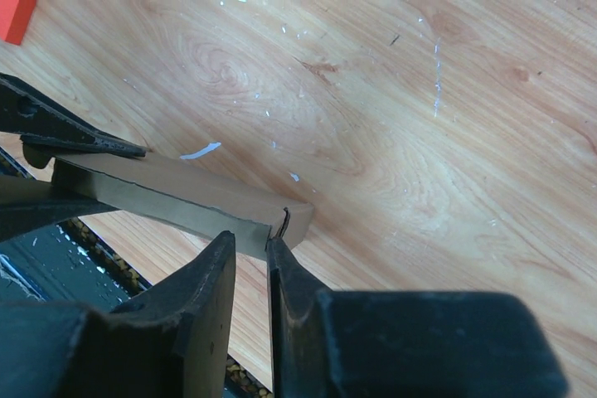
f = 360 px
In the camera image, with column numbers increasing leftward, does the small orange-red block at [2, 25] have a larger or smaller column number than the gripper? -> larger
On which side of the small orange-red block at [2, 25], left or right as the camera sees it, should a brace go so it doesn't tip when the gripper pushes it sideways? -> left
